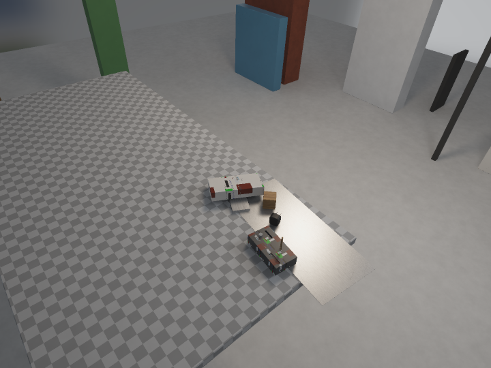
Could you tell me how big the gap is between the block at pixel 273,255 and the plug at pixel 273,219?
About 3.2 cm.
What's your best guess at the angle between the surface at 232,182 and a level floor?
About 10 deg.
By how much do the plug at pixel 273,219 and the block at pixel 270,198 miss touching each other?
About 3.2 cm.
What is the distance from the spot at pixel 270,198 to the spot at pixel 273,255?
About 21.7 cm.
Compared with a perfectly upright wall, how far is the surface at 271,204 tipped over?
About 0 deg.
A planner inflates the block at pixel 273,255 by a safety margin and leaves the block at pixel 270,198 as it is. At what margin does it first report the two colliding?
About 10.0 cm.
